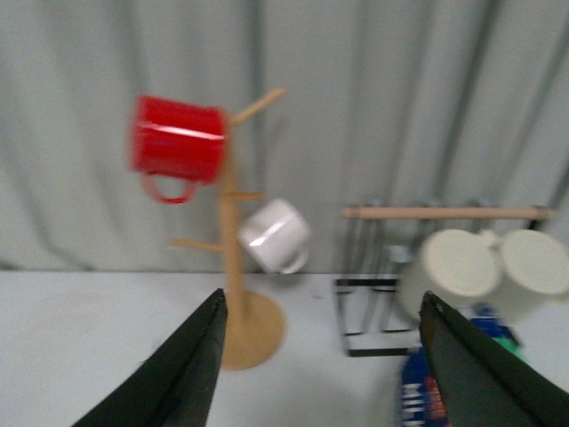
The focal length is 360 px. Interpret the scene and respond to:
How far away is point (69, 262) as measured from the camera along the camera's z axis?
0.548m

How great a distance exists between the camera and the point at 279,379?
0.416 m

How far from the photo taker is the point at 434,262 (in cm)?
35.7

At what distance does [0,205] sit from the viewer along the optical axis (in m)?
0.464

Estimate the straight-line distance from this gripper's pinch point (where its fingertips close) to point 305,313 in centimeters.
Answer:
41.6

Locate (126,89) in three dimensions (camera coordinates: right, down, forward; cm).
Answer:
(-17.2, -14.1, 38.4)

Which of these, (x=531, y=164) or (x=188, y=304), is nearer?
(x=531, y=164)

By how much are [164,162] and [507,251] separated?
0.348 meters

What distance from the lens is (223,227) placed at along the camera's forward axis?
37.7cm

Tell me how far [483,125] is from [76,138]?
468 mm

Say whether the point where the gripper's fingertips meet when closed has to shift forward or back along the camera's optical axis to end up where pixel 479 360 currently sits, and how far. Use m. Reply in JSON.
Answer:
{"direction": "back", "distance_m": 0.029}

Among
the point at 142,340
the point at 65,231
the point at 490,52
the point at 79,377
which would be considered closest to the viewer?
the point at 490,52

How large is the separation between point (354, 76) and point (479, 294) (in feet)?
0.838

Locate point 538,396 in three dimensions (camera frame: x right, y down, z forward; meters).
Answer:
(0.046, 0.032, 0.064)

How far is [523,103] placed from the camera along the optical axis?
0.382m

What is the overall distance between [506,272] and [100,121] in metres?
0.466

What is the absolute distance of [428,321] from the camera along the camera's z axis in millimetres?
93

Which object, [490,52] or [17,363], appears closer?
[490,52]

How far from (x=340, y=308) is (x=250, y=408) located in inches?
7.26

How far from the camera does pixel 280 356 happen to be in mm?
443

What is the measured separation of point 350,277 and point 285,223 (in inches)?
8.09

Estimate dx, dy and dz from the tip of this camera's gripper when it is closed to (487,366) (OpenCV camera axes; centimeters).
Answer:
(3.2, 0.8, -3.1)

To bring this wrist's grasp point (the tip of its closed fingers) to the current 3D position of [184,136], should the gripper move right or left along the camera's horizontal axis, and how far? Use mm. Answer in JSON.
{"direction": "left", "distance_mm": 90}

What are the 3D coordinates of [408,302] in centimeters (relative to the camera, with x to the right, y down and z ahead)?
(14.4, 9.6, 41.1)

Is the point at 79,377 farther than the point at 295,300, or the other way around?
the point at 295,300

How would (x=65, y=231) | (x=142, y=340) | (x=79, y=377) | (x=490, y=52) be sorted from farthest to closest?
1. (x=65, y=231)
2. (x=142, y=340)
3. (x=79, y=377)
4. (x=490, y=52)

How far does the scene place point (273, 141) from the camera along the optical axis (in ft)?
1.333
